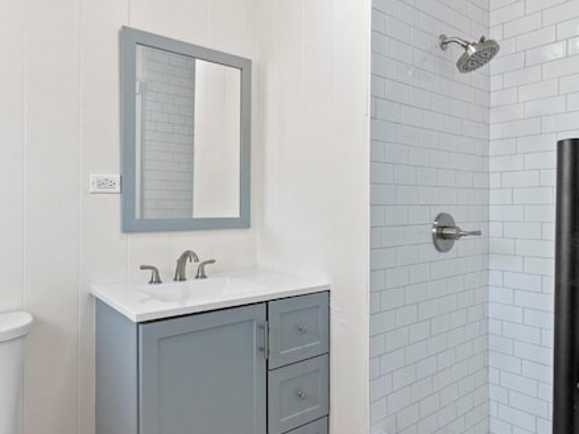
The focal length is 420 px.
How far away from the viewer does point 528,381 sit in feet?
7.23

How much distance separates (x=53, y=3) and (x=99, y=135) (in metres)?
0.51

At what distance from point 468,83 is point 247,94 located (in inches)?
43.4

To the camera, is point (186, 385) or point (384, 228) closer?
point (186, 385)

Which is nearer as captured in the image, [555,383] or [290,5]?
[555,383]

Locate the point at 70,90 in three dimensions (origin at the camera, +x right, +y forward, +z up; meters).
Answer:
(-0.86, 1.55, 0.49)

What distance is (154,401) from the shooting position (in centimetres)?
129

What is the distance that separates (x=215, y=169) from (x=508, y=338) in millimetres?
1719

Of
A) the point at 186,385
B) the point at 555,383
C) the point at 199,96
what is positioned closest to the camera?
the point at 555,383

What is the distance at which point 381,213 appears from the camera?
1.69 metres

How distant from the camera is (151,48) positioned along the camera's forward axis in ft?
5.76

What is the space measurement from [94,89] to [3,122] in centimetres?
36

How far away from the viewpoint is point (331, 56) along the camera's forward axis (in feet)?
5.83

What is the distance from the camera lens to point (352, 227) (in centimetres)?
170

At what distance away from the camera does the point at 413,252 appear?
184 cm

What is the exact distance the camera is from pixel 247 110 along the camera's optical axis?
6.85ft

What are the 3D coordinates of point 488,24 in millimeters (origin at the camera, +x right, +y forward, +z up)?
(1041, 2344, 1020)

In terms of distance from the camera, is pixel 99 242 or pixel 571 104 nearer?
pixel 99 242

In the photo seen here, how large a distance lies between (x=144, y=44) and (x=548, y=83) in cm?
190

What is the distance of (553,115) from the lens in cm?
215

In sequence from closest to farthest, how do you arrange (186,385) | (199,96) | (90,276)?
(186,385), (90,276), (199,96)

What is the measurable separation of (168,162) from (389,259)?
1030mm

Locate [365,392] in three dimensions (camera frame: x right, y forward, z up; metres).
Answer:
(0.29, 1.66, -0.67)
